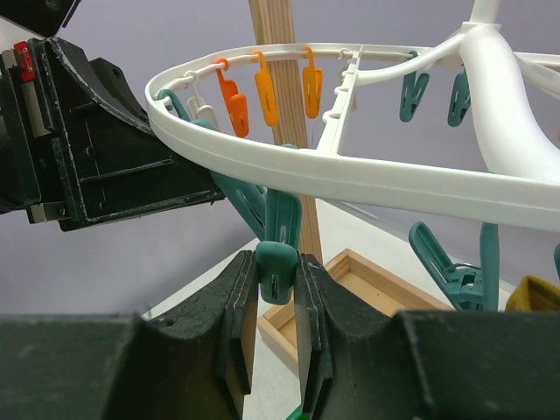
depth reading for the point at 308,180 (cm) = 12.1
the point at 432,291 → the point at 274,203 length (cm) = 59.3
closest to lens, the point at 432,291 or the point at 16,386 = point at 16,386
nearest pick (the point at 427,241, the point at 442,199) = point at 442,199
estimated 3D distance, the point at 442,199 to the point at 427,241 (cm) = 4.8
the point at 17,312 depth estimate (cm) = 61.1
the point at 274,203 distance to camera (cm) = 13.8
